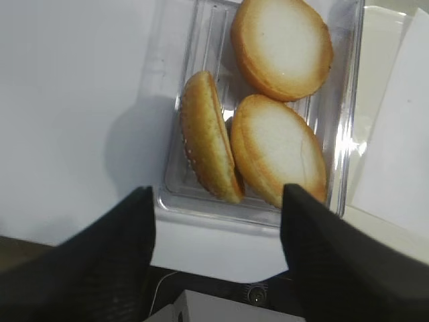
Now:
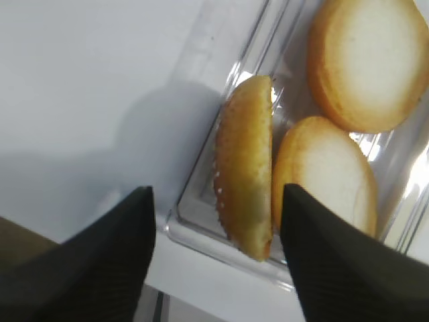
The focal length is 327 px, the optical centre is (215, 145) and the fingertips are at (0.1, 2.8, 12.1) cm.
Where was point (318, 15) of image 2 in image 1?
[233, 23]
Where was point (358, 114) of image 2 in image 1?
[283, 85]
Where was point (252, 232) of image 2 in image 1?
[224, 181]
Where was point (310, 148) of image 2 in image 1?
[253, 115]
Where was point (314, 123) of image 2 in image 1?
[253, 99]
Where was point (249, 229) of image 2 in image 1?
[222, 180]
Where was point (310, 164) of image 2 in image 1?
[255, 126]
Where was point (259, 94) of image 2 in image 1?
[200, 79]
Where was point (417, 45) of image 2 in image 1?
[315, 29]
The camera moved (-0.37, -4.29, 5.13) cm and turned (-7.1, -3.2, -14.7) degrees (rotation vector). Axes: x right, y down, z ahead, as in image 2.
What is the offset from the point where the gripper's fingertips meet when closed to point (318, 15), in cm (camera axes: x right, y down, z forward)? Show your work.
Same point in image 1: (233, 23)
Lens distortion: small
With the camera's turn undone = (233, 23) rotated by (7.1, 3.2, 14.7) degrees = (290, -15)
Shift in y = -15 - 15 = -30 px
Pixels from centre = -15 - 145 = -160 px
Depth = (focal length · move down - pixels from centre · move ahead) / shift = (327 · (-4.29) - (-160) · 5.13) / (-30) = (-1402.83 - (-820.8)) / (-30) = -582.03 / (-30) = 19.4 cm
Right of the camera = (x - centre x) · depth / focal length = (318 - 215) · 19.4 / 327 = 6.1 cm
Down from the camera = (y - centre y) · depth / focal length = (15 - 145) · 19.4 / 327 = -7.7 cm
Offset = (right, down, depth) - fingertips = (6.1, -7.7, 19.4) - (0.1, 2.8, 12.1) = (6.0, -10.5, 7.3) cm
Between the fingers? no
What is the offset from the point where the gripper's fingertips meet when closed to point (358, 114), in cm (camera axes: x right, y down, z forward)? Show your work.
Same point in image 1: (283, 85)
Lens distortion: small
With the camera's turn undone = (283, 85) rotated by (7.1, 3.2, 14.7) degrees = (323, 64)
Shift in y = 64 - 114 = -50 px
Pixels from centre = 64 - 145 = -81 px
Depth = (focal length · move down - pixels from centre · move ahead) / shift = (327 · (-4.29) - (-81) · 5.13) / (-50) = (-1402.83 - (-415.53)) / (-50) = -987.3 / (-50) = 19.7 cm
Right of the camera = (x - centre x) · depth / focal length = (358 - 215) · 19.7 / 327 = 8.6 cm
Down from the camera = (y - centre y) · depth / focal length = (114 - 145) · 19.7 / 327 = -1.9 cm
Offset = (right, down, depth) - fingertips = (8.6, -1.9, 19.7) - (0.1, 2.8, 12.1) = (8.5, -4.7, 7.6) cm
Between the fingers? no
